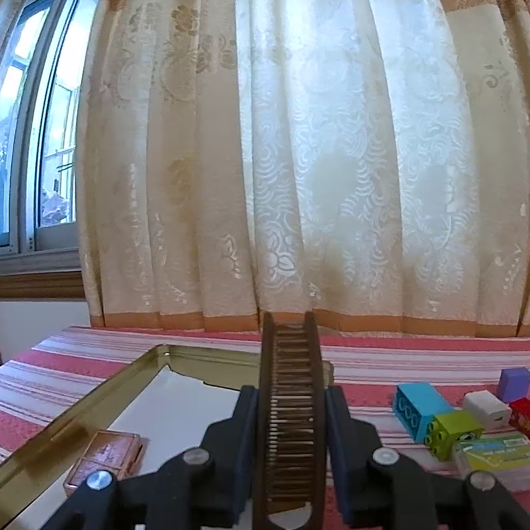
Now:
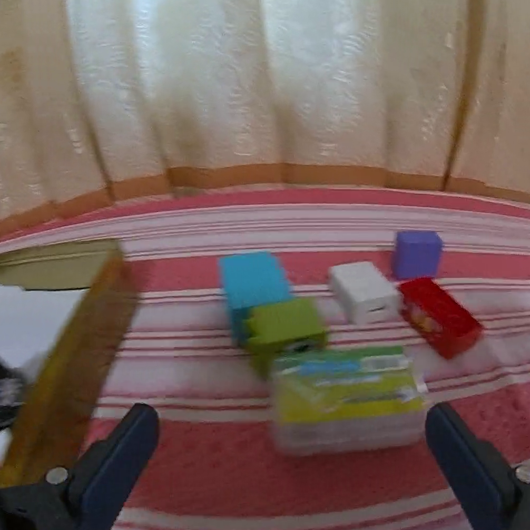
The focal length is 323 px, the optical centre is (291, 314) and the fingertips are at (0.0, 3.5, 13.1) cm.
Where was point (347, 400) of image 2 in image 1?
[503, 460]
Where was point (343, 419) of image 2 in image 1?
[504, 470]
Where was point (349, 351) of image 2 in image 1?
[494, 438]
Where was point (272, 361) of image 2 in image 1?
[454, 445]
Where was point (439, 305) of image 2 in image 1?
out of view
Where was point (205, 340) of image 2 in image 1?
[392, 438]
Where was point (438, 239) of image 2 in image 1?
[528, 372]
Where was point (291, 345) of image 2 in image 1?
[463, 436]
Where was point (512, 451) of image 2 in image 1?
out of view
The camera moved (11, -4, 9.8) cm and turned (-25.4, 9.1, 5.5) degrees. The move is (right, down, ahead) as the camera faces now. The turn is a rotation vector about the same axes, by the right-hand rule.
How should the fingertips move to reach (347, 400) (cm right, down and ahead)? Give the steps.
Match in image 1: (503, 460)
Lens distortion: too large to triangulate
Estimated depth ≈ 14.6 cm
Right of the camera = (x - centre x) · depth / focal length = (347 - 291) · 14.6 / 323 = 2.5 cm
Down from the camera = (y - centre y) · depth / focal length = (400 - 314) · 14.6 / 323 = 3.9 cm
Offset = (right, down, depth) - fingertips = (2.5, 3.9, 14.6) - (0.0, 3.5, 13.1) = (2.5, 0.4, 1.5) cm
Between the fingers? maybe
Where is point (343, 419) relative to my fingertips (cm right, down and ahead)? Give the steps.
Match in image 1: (504, 470)
Lens distortion: too large to triangulate
Estimated depth ≈ 13.8 cm
Right of the camera ≈ 2.3 cm
Down from the camera ≈ 4.7 cm
Offset = (right, down, depth) - fingertips = (2.3, 4.7, 13.8) - (0.0, 3.5, 13.1) = (2.3, 1.2, 0.7) cm
Between the fingers? maybe
